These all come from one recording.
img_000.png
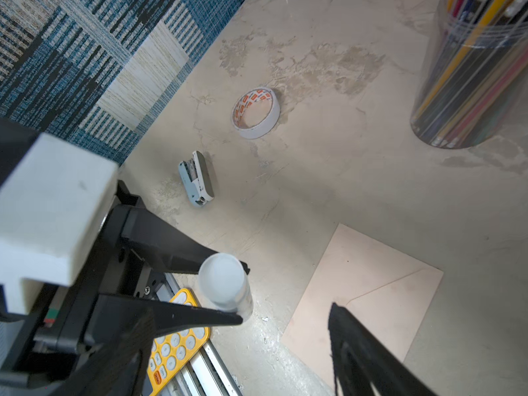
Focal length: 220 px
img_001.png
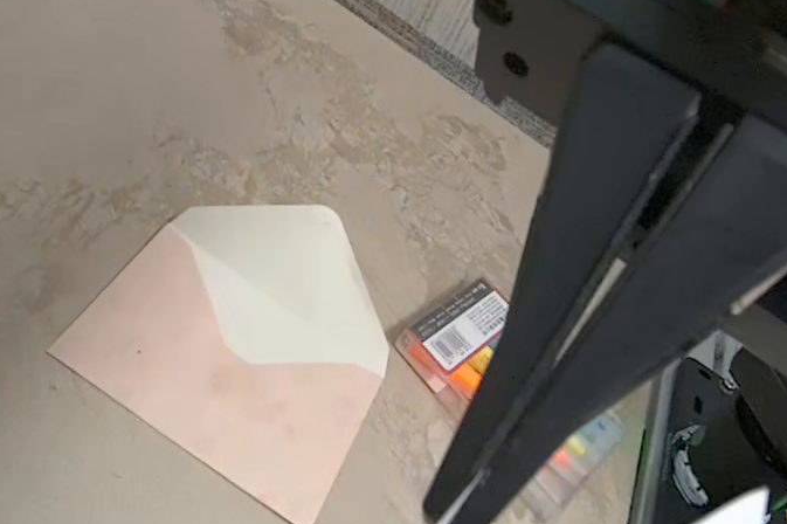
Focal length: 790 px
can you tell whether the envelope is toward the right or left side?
left

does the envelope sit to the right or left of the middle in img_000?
right

